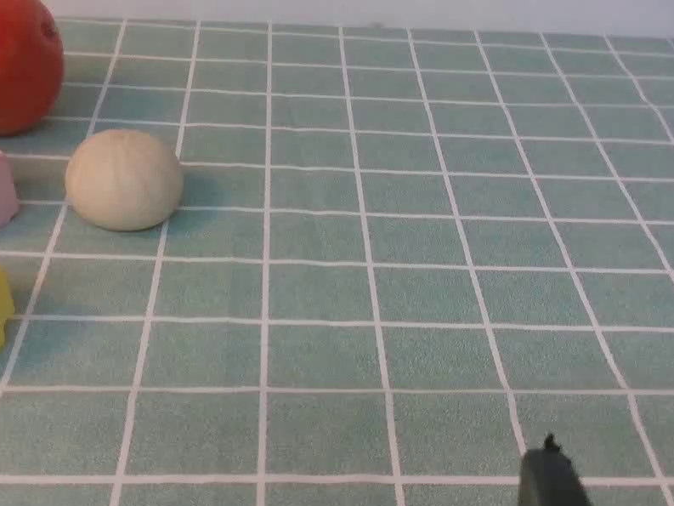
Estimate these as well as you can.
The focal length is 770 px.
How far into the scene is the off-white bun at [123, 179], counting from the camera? 345 millimetres.
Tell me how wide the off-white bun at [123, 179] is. 53 millimetres.
